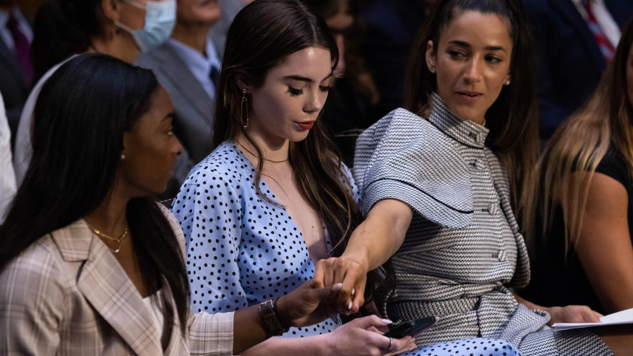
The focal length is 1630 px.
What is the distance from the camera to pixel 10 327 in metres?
2.35

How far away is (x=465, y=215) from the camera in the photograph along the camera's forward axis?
3.68m

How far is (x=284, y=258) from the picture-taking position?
3309mm

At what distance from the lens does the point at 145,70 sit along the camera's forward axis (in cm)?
275

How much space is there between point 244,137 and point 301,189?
200mm

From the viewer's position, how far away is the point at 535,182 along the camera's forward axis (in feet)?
14.4

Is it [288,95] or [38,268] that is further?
[288,95]

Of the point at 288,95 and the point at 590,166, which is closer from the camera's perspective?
the point at 288,95

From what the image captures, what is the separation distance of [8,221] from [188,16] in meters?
4.48

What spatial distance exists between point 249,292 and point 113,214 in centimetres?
66

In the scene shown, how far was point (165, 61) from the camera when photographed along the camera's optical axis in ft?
21.2

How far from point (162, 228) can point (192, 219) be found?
304mm

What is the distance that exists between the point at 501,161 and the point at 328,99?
111 inches

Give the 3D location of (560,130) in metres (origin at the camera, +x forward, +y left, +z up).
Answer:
(4.61, -0.69, 0.13)

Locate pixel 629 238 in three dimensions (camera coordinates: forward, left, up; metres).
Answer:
(4.20, -0.81, -0.16)

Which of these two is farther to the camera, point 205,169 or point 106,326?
point 205,169

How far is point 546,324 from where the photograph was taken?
4134 mm

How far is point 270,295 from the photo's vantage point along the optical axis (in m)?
3.32

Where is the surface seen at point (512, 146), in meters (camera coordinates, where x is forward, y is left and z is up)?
(4.21, -0.51, 0.08)

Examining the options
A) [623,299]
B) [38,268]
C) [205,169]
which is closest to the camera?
[38,268]

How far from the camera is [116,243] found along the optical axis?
108 inches

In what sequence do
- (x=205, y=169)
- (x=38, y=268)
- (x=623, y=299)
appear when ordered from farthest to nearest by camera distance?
1. (x=623, y=299)
2. (x=205, y=169)
3. (x=38, y=268)

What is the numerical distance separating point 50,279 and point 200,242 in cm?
76
